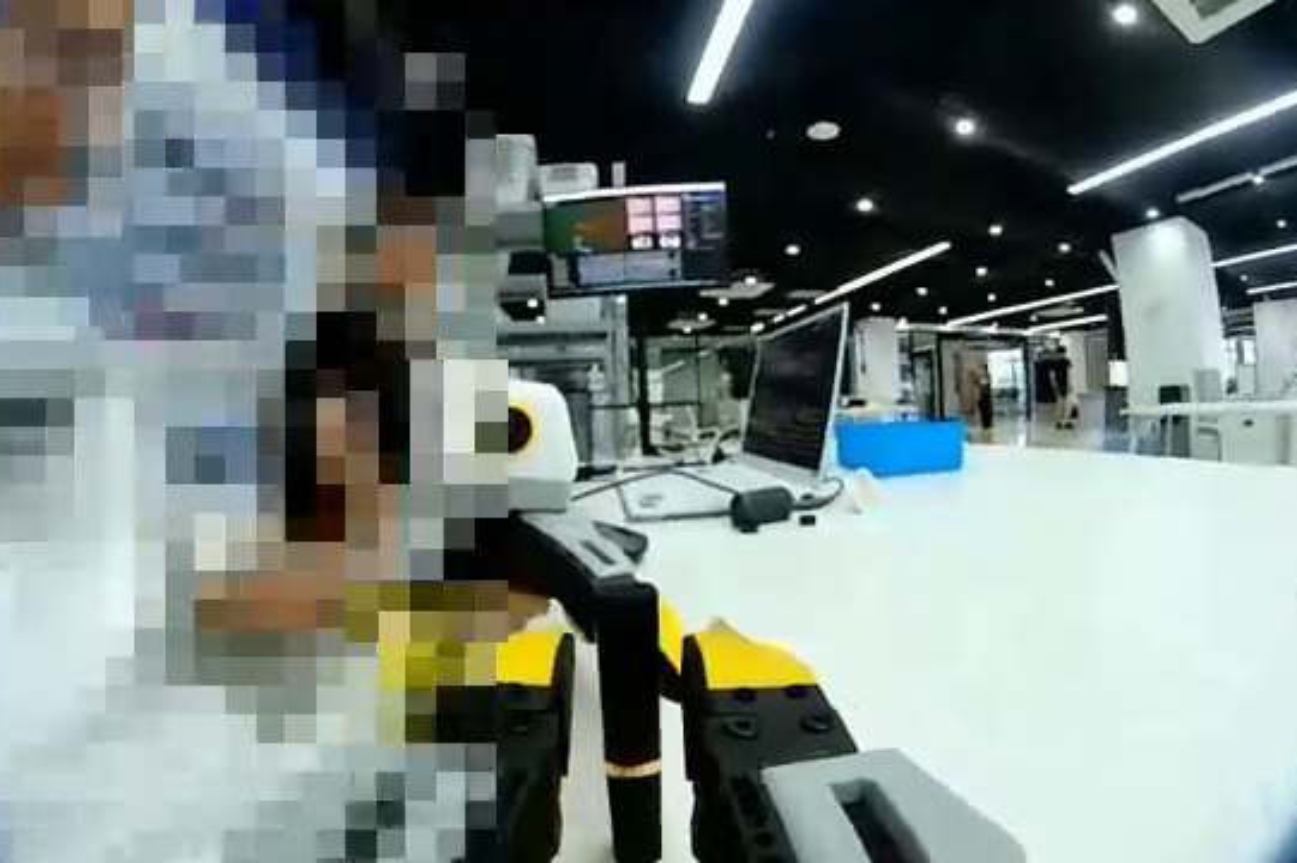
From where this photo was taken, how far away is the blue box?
0.84 m
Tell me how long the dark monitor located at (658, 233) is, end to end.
0.59 m
